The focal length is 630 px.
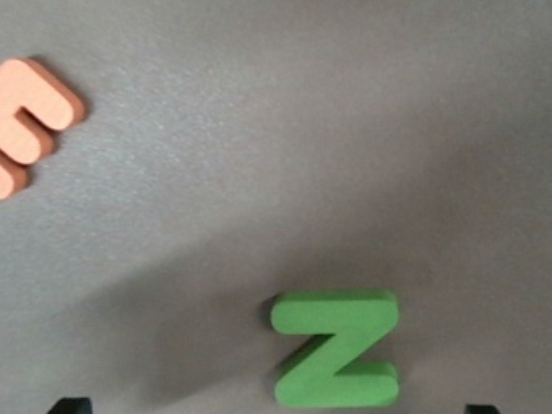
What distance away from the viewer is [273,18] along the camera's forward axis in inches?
5.87

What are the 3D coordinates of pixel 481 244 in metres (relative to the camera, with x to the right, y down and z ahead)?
(0.052, 0.009, 0.157)

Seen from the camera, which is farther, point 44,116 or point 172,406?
point 172,406

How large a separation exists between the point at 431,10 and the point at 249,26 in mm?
43

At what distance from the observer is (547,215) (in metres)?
0.154

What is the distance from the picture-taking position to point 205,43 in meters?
0.152

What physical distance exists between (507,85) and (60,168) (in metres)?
0.112

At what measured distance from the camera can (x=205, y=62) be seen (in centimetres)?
15.3

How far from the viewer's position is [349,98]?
0.152 metres

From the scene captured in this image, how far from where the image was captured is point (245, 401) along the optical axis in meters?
0.173

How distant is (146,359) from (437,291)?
0.261 ft

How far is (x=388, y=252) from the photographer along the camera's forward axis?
160mm

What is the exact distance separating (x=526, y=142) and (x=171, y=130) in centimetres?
8.8

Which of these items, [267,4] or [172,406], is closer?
[267,4]

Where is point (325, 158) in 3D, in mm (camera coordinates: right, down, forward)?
(12, -12, 156)

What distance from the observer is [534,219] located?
0.155 meters

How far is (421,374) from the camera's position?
0.167 m

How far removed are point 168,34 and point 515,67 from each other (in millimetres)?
84

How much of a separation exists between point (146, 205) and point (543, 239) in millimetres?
101

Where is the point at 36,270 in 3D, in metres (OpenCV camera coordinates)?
(-0.062, 0.016, 0.169)
